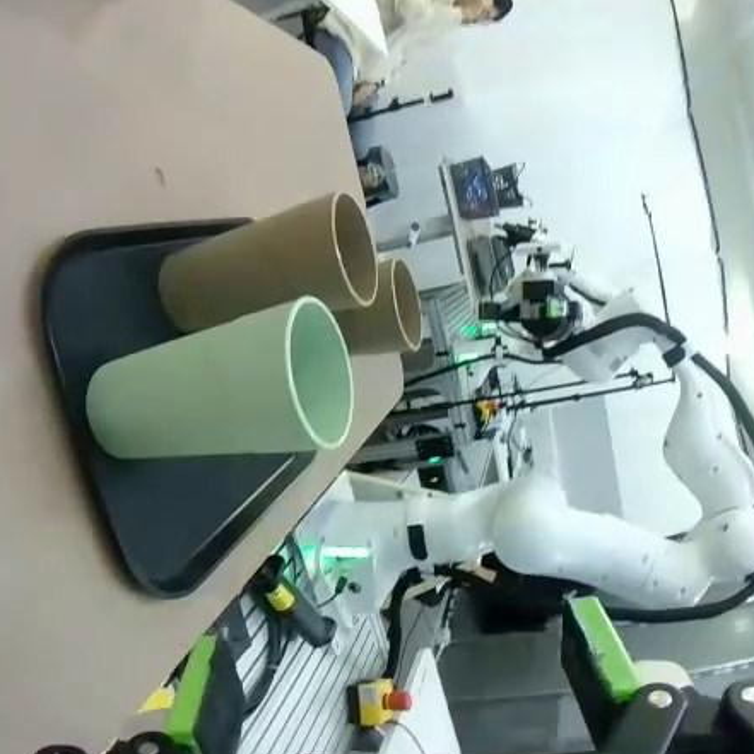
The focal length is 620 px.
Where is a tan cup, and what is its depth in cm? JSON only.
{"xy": [312, 248], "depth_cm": 40.6}
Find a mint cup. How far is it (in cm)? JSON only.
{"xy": [259, 382], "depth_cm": 31.6}
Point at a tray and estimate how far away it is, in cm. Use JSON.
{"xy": [171, 513], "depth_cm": 42.8}
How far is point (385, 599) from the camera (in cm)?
100.6
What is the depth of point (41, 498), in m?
0.316
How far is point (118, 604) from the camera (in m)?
0.361
